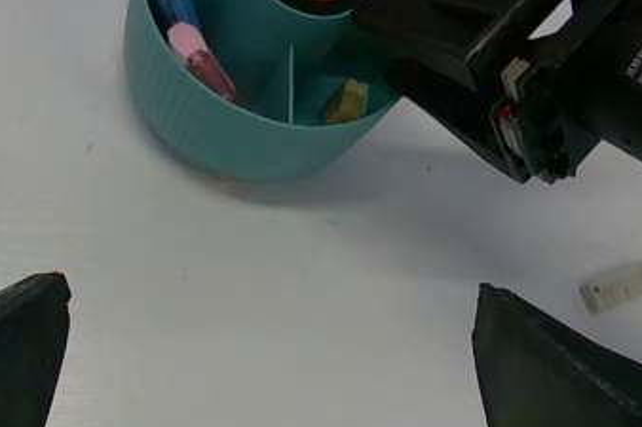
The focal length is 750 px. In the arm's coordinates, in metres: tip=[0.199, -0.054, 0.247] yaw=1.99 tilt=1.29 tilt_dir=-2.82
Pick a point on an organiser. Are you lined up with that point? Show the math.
Organiser: at (285, 55)
Spot straight below the gripper: (117, 424)
Error right in the picture ≈ 0.050 m
Error up in the picture ≈ 0.162 m
Picture right, in the arm's axes = (cos(yaw), sin(yaw)) = (cos(1.99), sin(1.99)) = (-0.407, 0.913)
Picture up, in the arm's axes = (-sin(yaw), cos(yaw)) = (-0.913, -0.407)
Move = error right × picture right + error up × picture up = 0.050 × (-0.407, 0.913) + 0.162 × (-0.913, -0.407) = (-0.168, -0.020) m
New position = tip + move = (0.199, -0.054) + (-0.168, -0.020) = (0.031, -0.074) m
Length of the move = √((-0.168)² + (-0.020)²) = 0.169 m
Lined up (within 0.02 m)? 0.169 ≥ 0.02, so no
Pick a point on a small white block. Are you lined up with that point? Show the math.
Small white block: at (623, 283)
Spot straight below the gripper: (117, 424)
Error right in the picture ≈ 0.306 m
Error up in the picture ≈ 0.101 m
Picture right, in the arm's axes = (cos(yaw), sin(yaw)) = (cos(1.99), sin(1.99)) = (-0.407, 0.913)
Picture up, in the arm's axes = (-sin(yaw), cos(yaw)) = (-0.913, -0.407)
Move = error right × picture right + error up × picture up = 0.306 × (-0.407, 0.913) + 0.101 × (-0.913, -0.407) = (-0.217, 0.238) m
New position = tip + move = (0.199, -0.054) + (-0.217, 0.238) = (-0.018, 0.184) m
Length of the move = √((-0.217)² + 0.238²) = 0.322 m
Lined up (within 0.02 m)? 0.322 ≥ 0.02, so no
